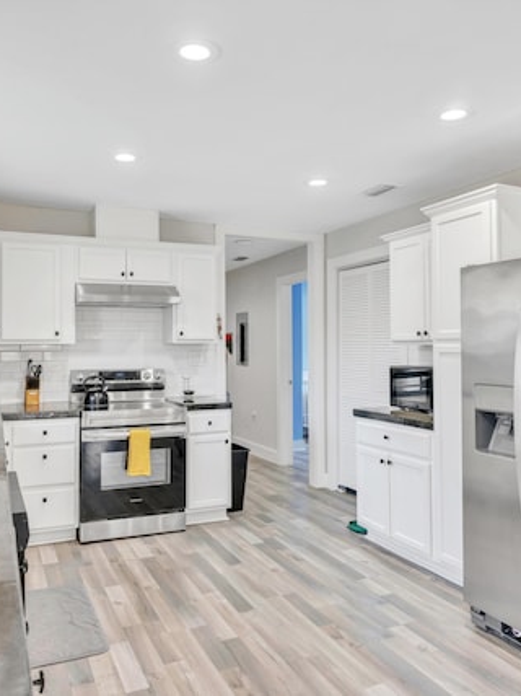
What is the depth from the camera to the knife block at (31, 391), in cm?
414.5
